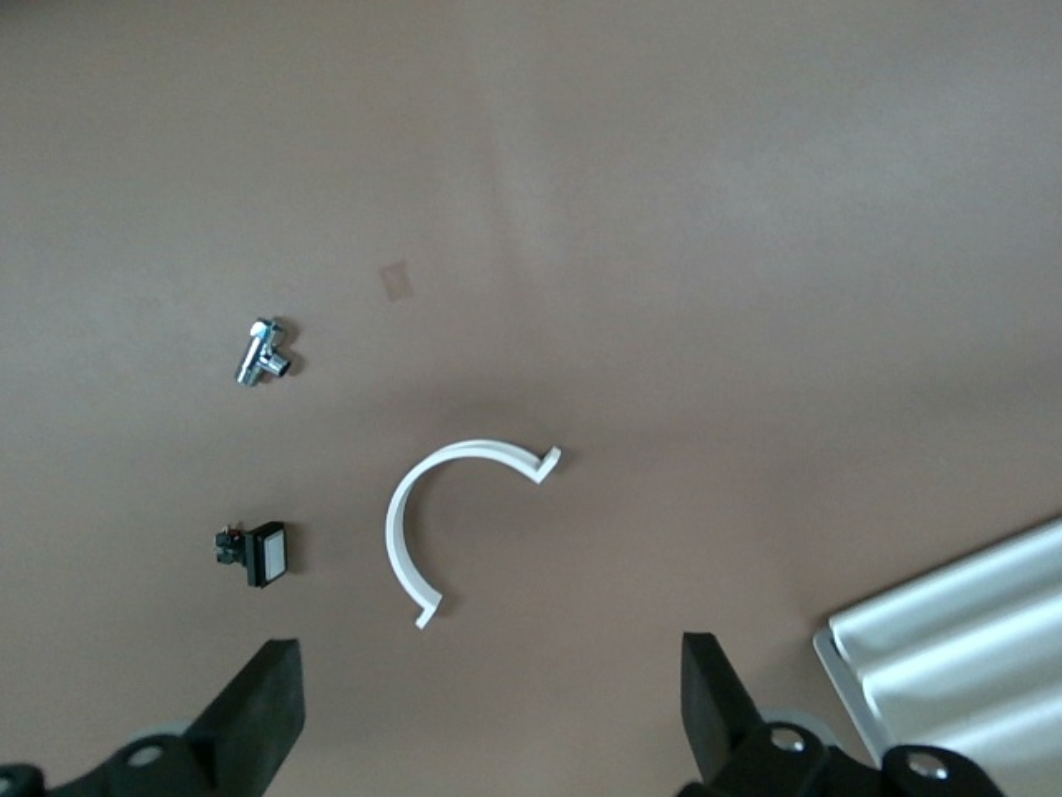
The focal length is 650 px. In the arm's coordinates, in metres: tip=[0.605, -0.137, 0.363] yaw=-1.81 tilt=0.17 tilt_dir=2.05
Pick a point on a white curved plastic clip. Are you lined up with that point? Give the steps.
White curved plastic clip: at (510, 455)
Going straight down, the gripper lands at: (582, 391)
Error right in the image ≈ -0.057 m
Error up in the image ≈ -0.049 m
Image right, in the arm's axes = (cos(yaw), sin(yaw)) = (cos(-1.81), sin(-1.81)) = (-0.237, -0.972)
Image up, in the arm's axes = (-sin(yaw), cos(yaw)) = (0.972, -0.237)
Move = error right · image right + error up · image up = -0.057 · (-0.237, -0.972) + (-0.049) · (0.972, -0.237) = (-0.034, 0.067) m
Target = tip + move = (0.605, -0.137) + (-0.034, 0.067) = (0.571, -0.070) m
Length of the move = √((-0.034)² + 0.067²) = 0.075 m
Lined up (within 0.02 m)? 0.075 ≥ 0.02, so no
